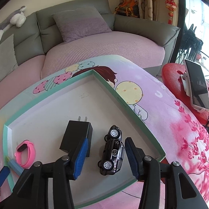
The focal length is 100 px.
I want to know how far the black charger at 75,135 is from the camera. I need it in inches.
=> roughly 5.3 in
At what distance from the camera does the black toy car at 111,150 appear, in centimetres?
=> roughly 11.6 cm
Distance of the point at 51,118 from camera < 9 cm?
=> no
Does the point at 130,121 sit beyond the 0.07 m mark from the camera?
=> yes
